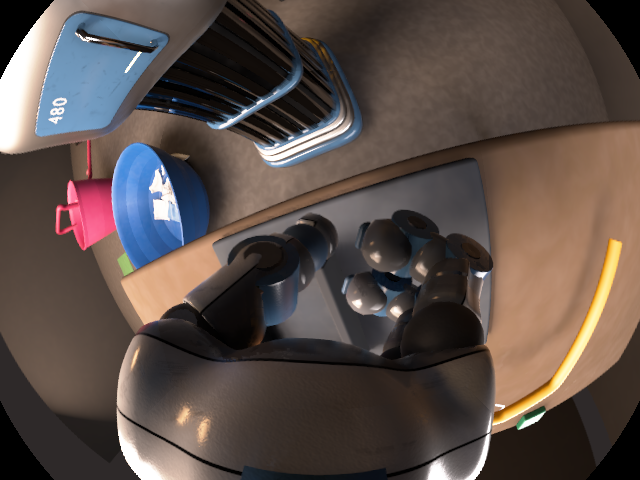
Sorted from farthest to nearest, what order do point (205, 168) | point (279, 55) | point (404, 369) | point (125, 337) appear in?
point (125, 337) → point (205, 168) → point (279, 55) → point (404, 369)

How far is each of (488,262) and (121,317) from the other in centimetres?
453.8

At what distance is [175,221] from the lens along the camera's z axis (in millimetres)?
1305

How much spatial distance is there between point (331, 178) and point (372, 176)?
2.782 feet

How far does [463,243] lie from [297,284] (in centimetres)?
6.7

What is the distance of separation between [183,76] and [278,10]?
110.1 cm

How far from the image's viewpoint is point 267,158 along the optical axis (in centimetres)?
82.2

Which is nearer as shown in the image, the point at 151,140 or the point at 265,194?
the point at 265,194

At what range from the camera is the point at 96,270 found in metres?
2.255

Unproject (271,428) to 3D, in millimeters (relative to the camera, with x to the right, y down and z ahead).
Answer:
(-7, 26, 22)

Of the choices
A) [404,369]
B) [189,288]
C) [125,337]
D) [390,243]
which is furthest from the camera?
[125,337]

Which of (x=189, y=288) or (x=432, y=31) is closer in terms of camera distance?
(x=189, y=288)

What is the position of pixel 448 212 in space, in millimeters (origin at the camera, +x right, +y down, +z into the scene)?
(89, -19, 131)

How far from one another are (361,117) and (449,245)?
85.3cm

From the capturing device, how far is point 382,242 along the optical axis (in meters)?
0.075

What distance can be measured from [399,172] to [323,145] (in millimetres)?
727

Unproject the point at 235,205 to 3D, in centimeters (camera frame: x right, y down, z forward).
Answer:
(-47.7, -19.5, 114.5)

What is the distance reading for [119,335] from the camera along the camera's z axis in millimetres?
2333

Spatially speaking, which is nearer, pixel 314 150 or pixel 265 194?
pixel 314 150

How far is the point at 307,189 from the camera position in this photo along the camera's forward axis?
101.2cm

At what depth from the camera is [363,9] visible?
2.000 ft

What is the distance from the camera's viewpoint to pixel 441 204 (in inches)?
5.14

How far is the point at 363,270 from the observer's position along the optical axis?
162 mm
